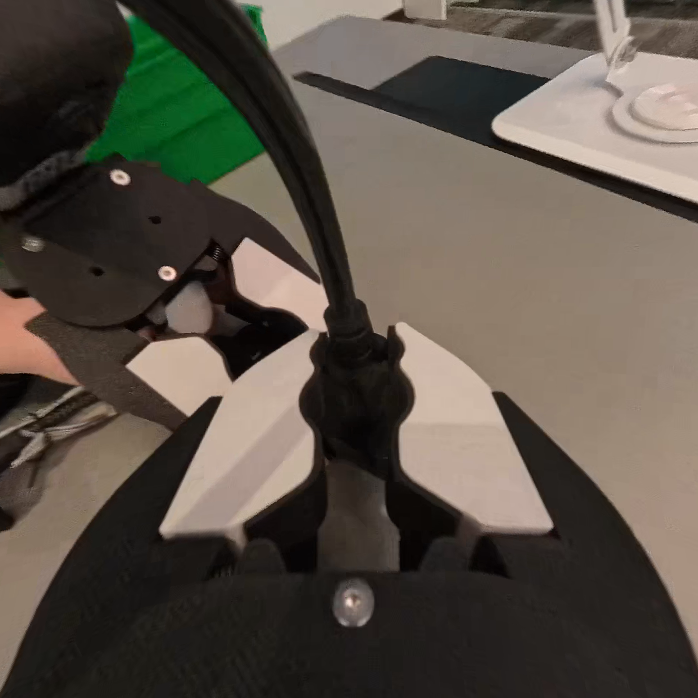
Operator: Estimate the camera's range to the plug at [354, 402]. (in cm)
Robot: Depth: 12.9 centimetres.
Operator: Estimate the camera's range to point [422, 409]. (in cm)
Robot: Depth: 8.9 centimetres.
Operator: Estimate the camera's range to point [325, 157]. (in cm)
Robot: Depth: 34.6 centimetres.
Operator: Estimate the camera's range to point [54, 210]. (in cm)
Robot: Depth: 13.5 centimetres.
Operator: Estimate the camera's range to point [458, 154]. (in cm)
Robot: Depth: 29.9 centimetres.
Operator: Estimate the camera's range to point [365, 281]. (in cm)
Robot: Depth: 24.1 centimetres.
